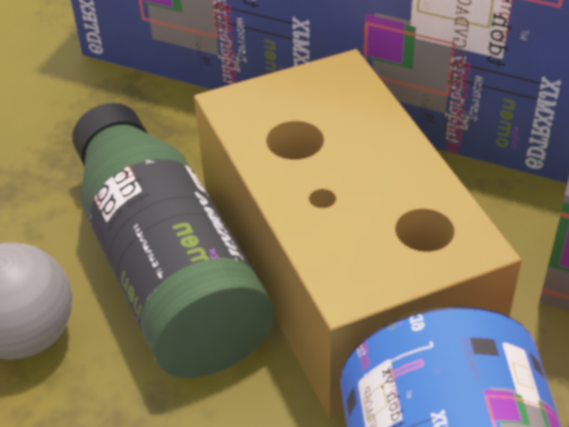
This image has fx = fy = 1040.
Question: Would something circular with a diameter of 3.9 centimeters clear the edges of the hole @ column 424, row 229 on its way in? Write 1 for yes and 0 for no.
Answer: 0

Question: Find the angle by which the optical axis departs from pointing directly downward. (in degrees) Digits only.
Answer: 44

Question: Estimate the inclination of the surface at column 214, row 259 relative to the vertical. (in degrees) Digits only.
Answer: 71

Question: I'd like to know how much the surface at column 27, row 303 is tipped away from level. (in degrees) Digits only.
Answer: 51

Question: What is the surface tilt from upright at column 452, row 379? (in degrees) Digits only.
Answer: 85

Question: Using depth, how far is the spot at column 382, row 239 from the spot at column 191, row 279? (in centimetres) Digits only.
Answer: 6.8

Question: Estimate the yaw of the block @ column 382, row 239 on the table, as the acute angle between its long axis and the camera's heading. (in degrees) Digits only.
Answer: 22

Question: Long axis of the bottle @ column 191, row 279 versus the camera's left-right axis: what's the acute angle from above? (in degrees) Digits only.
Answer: 65

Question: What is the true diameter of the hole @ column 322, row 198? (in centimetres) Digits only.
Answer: 1.0

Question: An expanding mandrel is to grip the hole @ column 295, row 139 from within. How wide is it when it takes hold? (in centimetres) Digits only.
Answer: 2.2

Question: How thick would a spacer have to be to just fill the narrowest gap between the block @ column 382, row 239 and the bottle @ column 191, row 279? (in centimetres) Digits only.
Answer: 0.5

